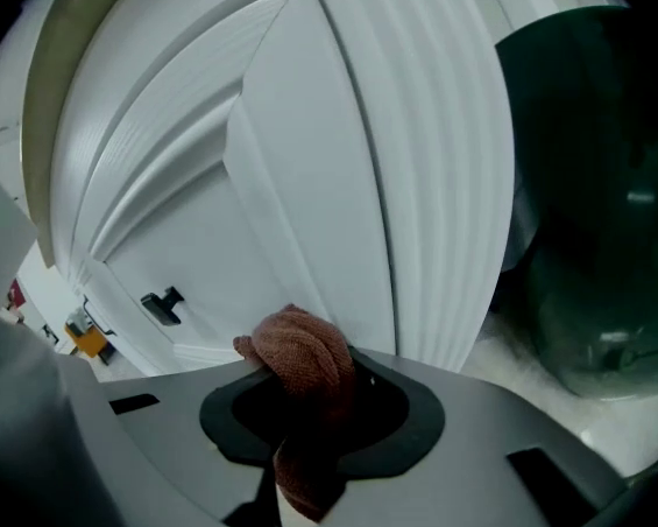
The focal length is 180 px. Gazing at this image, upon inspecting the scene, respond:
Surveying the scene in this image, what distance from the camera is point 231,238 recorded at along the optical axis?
0.076m

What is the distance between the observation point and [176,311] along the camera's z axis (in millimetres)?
124

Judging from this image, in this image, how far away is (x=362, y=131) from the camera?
0.150 ft

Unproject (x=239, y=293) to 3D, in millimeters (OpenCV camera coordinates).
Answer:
(-54, 18, 98)

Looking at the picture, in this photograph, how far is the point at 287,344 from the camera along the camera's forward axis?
8.2 cm

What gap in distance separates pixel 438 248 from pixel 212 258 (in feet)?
0.356

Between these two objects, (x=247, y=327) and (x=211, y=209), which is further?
(x=247, y=327)

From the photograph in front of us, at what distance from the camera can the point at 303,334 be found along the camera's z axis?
85 mm

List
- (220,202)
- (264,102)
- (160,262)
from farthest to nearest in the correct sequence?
1. (160,262)
2. (220,202)
3. (264,102)

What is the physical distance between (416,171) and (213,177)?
7.6 centimetres

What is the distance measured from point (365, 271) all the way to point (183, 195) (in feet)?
0.291

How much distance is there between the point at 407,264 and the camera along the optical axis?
6.9cm

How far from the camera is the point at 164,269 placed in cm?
9.5

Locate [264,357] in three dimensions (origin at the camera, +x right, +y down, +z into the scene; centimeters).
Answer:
(-3.1, 4.6, 7.7)

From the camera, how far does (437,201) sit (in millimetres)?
54

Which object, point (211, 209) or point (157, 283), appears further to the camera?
point (157, 283)

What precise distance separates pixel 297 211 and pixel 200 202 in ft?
0.153
